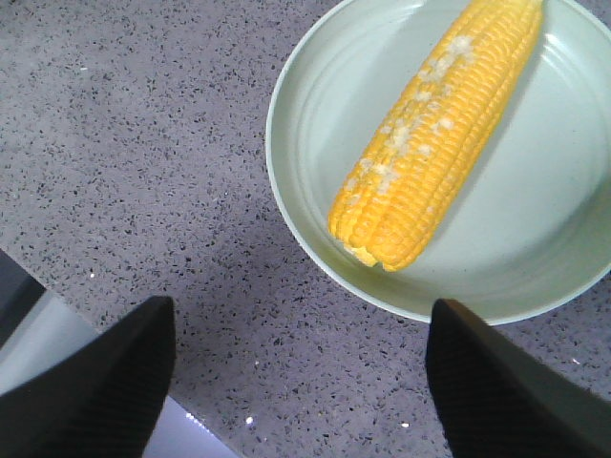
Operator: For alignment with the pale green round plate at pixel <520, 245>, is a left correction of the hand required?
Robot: no
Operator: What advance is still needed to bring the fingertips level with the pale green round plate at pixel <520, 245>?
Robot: ~115mm
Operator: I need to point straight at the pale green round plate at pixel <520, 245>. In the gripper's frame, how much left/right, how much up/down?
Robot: 108mm right / 30mm down
